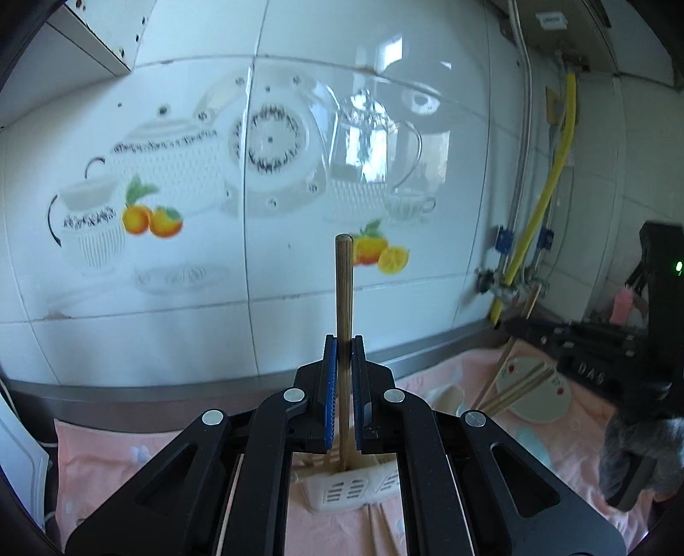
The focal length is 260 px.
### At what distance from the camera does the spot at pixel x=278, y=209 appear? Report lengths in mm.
About 244 mm

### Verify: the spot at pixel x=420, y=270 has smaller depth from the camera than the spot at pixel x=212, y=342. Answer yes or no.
No

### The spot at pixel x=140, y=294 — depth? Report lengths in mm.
About 211 mm

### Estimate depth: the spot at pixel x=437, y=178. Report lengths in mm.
About 306 mm

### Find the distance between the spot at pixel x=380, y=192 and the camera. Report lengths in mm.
About 282 mm

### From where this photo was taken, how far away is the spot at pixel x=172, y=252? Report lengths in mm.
About 213 mm

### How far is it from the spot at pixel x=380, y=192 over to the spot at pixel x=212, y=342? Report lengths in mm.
About 255 mm

